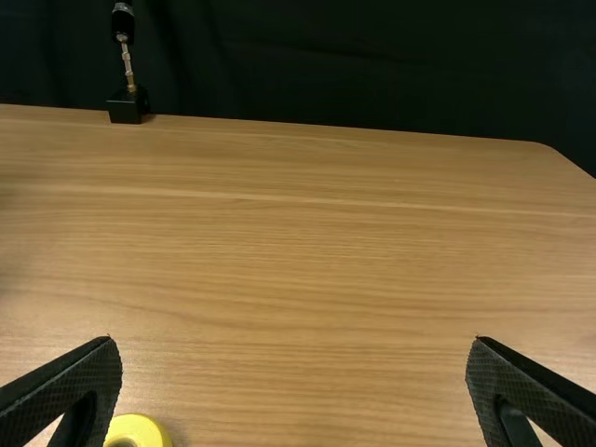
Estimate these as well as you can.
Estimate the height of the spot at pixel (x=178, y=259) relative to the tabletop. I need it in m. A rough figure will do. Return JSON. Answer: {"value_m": 0.00}
